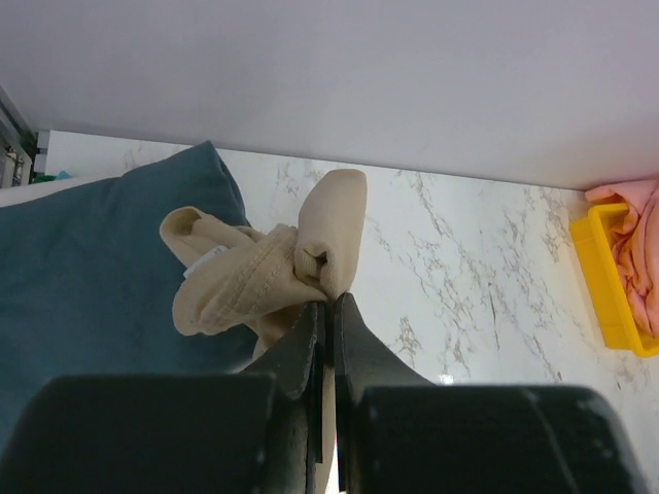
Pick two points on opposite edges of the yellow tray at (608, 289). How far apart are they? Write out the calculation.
Actual size ≈ 23.4 cm
Opposite edges: (596, 205), (629, 349)
Apparent size = √((629 − 596)² + (349 − 205)²) = 148 px
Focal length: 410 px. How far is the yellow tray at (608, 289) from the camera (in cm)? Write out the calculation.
Distance from the camera = focal length × actual size / apparent size = 410 × 23.4 / 148 = 64.8 cm
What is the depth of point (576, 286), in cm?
67.6
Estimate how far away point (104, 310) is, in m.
0.308
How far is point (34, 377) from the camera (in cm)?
28.5
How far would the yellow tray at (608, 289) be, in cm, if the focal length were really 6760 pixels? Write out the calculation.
Distance from the camera = focal length × actual size / apparent size = 6760 × 23.4 / 148 = 1068.8 cm
